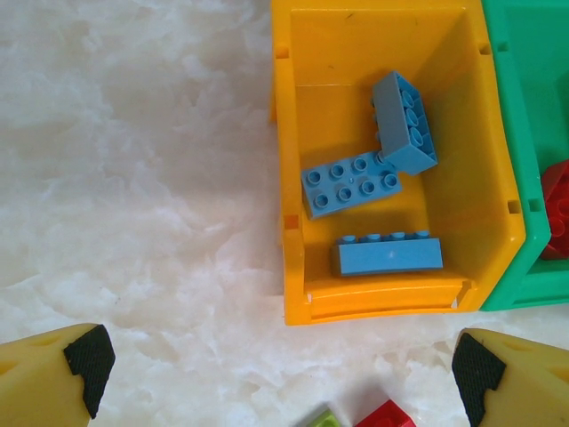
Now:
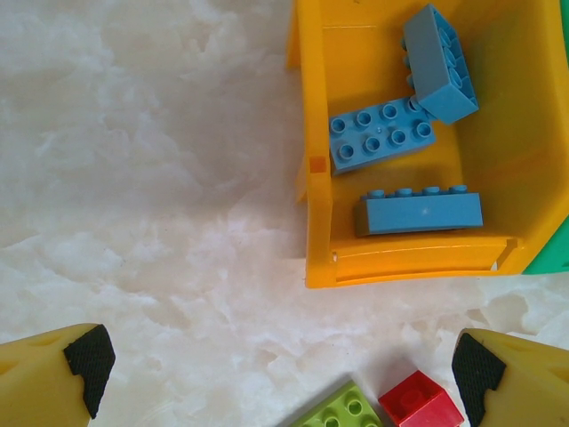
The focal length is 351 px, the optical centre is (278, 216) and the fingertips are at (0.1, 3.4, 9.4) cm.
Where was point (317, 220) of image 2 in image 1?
[291, 267]
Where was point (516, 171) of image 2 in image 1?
[469, 221]
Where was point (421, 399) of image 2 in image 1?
[391, 426]
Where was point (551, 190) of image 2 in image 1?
[495, 241]
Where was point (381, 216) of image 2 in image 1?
[352, 260]
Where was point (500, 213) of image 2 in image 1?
[458, 256]
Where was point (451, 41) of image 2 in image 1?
[414, 101]
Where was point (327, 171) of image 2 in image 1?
[300, 224]
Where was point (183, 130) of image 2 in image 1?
[175, 177]
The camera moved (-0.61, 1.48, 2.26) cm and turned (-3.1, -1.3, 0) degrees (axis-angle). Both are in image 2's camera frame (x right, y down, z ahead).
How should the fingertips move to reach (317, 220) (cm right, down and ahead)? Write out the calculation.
Match in image 1: (291, 267)
Lens distortion: small
Without the rotation = (291, 267) rotated by (3.1, 1.3, 0) degrees = (299, 248)
Disparity in y = 248 - 220 = 28 px
Pixels from centre = 248 - 216 = 32 px
Depth = (focal length · move down - pixels from centre · move ahead) / disparity = (351 · 1.48 - 32 · 2.26) / 28 = (519.48 - 72.32) / 28 = 447.16 / 28 = 16.0 cm
Right of the camera = (x - centre x) · depth / focal length = (317 - 278) · 16.0 / 351 = 1.8 cm
Down from the camera = (y - centre y) · depth / focal length = (220 - 216) · 16.0 / 351 = 0.2 cm
Offset = (right, down, depth) - fingertips = (1.8, 0.2, 16.0) - (0.1, 3.4, 9.4) = (1.7, -3.2, 6.6) cm
Is that point where the fingertips would close? no
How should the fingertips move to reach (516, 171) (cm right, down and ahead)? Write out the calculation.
Match in image 1: (469, 221)
Lens distortion: small
Without the rotation = (469, 221) rotated by (3.1, 1.3, 0) degrees = (480, 202)
Disparity in x = 480 - 516 = -36 px
Pixels from centre = 480 - 278 = 202 px
Depth = (focal length · move right - pixels from centre · move ahead) / disparity = (351 · (-0.61) - 202 · 2.26) / (-36) = (-214.11 - 456.52) / (-36) = -670.63 / (-36) = 18.6 cm
Right of the camera ≈ 12.8 cm
Down from the camera ≈ -2.4 cm
Offset = (right, down, depth) - fingertips = (12.8, -2.4, 18.6) - (0.1, 3.4, 9.4) = (12.7, -5.8, 9.2) cm
Is that point where the fingertips would close? no
